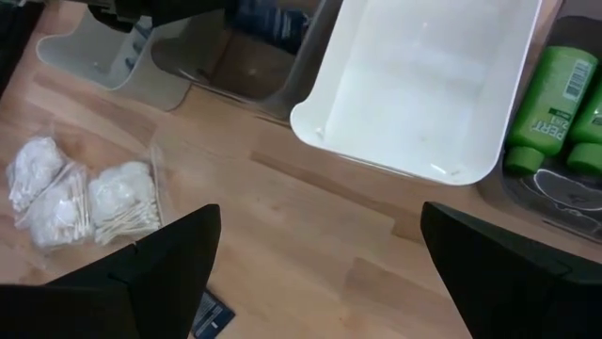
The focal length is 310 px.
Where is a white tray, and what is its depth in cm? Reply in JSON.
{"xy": [414, 86], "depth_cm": 28.5}
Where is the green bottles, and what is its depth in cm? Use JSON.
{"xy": [555, 94], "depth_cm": 22.7}
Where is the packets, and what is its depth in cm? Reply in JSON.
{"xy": [64, 213], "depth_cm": 34.7}
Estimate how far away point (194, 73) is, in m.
0.338
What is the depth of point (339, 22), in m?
0.254
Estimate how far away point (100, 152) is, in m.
0.377
